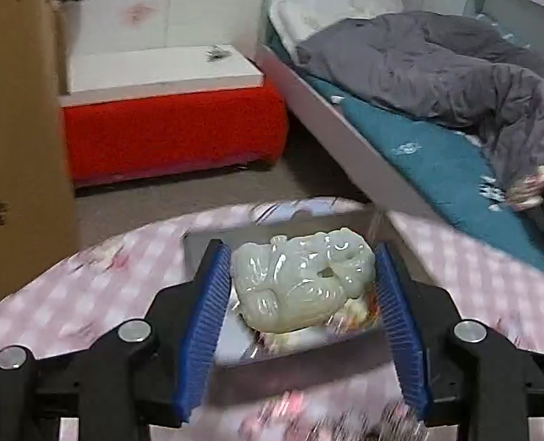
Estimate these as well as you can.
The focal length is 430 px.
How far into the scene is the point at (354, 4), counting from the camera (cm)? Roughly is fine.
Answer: about 163 centimeters
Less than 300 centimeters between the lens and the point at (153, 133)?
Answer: yes
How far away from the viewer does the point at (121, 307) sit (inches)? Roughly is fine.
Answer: about 11 inches
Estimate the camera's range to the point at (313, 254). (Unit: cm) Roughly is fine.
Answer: about 13 centimeters
